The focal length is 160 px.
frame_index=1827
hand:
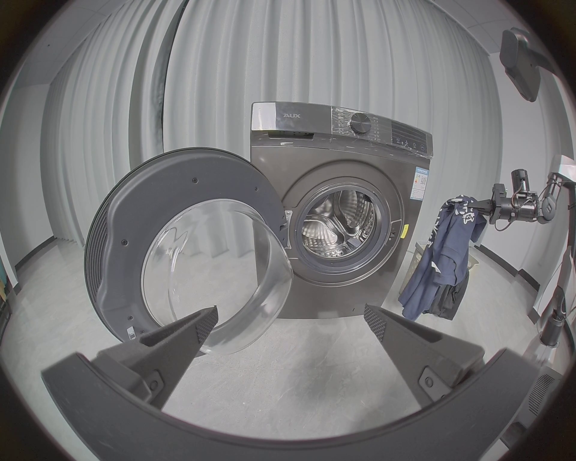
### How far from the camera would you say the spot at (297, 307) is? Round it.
0.63 metres.

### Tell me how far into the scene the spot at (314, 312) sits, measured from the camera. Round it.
0.65 metres.

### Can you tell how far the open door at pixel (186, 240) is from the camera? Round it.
0.21 metres.

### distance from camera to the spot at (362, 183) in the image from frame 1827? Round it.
0.44 metres.

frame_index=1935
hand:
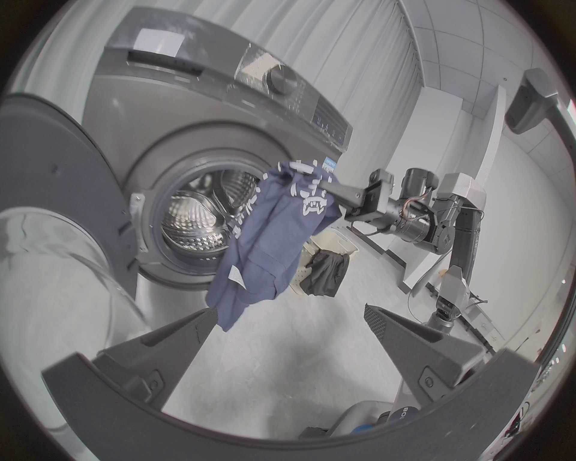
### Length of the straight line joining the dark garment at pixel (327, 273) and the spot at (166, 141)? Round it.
0.76 metres.

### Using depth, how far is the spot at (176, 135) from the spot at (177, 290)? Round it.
0.40 metres.

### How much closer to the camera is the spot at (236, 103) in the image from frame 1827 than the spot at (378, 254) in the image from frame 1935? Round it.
1.52 metres.

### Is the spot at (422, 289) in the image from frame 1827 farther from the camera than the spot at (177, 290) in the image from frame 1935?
Yes.

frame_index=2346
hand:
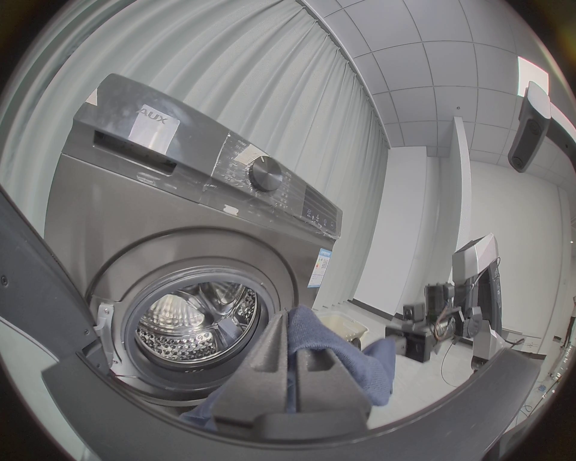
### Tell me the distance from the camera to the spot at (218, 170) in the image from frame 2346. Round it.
0.20 metres.

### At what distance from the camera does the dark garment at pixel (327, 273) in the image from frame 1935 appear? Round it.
0.74 metres.

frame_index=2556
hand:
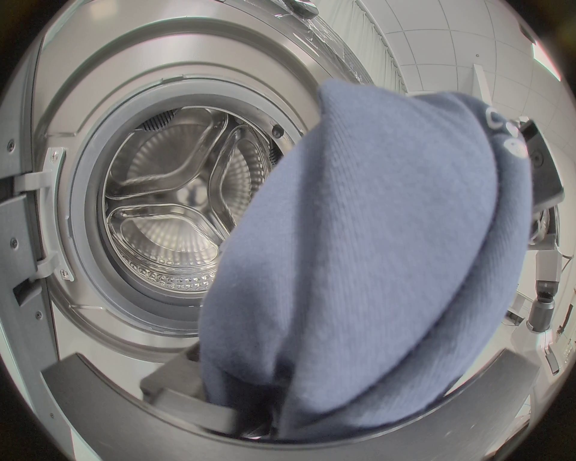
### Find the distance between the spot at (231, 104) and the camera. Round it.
0.13 metres.

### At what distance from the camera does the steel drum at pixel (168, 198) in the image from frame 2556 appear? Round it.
0.34 metres.

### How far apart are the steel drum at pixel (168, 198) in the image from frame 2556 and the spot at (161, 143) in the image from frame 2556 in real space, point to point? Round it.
0.14 metres.

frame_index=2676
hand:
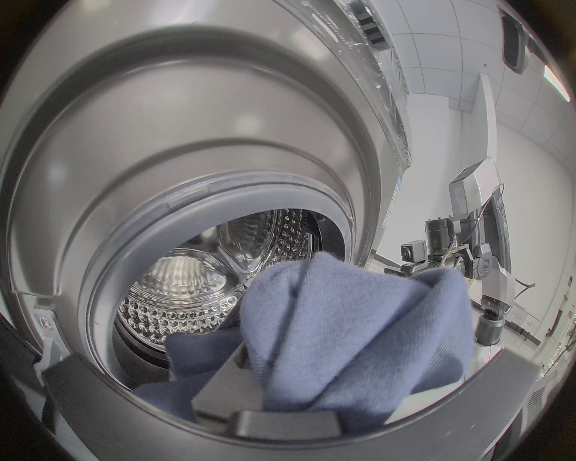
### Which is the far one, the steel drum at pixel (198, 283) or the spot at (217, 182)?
The steel drum at pixel (198, 283).

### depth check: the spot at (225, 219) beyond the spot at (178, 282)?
No.

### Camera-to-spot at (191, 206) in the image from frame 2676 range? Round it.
0.06 metres.

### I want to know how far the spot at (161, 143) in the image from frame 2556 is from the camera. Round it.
0.28 metres.

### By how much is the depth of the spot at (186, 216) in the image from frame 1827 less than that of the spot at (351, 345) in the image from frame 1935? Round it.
0.50 metres.

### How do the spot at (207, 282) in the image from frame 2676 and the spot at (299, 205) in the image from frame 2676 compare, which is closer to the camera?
The spot at (299, 205) in the image from frame 2676.

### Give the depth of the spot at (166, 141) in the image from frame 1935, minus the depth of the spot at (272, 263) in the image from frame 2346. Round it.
-0.13 metres.

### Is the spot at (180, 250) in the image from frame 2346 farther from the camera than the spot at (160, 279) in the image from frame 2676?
No.

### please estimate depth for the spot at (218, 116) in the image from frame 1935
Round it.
0.21 metres.

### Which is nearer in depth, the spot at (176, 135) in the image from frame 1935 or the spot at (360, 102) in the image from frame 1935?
The spot at (176, 135) in the image from frame 1935.

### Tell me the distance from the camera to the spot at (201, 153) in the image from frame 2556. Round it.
0.35 metres.

